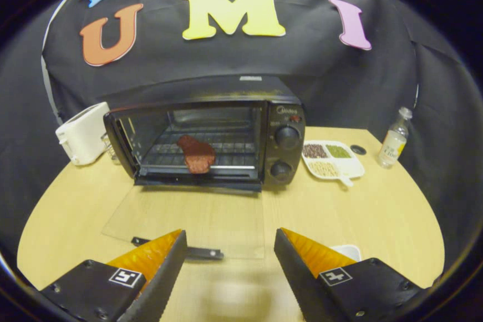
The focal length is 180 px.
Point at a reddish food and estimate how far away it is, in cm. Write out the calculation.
Position in the image: (197, 155)
Edges: (184, 158), (211, 146)
Apparent span = √((211 - 184)² + (158 - 146)²) = 30 px
Real span ≈ 6.0 cm
Depth = focal length · real span / apparent span = 180 · 6.0 / 30 = 36.0 cm
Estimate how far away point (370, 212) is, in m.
0.27
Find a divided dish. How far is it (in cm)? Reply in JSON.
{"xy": [331, 159], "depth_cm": 39.8}
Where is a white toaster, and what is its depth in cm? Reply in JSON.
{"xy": [82, 133], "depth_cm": 38.9}
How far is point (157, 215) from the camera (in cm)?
30.2
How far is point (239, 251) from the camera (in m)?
0.24
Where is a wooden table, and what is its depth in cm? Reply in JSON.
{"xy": [371, 221], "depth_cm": 25.2}
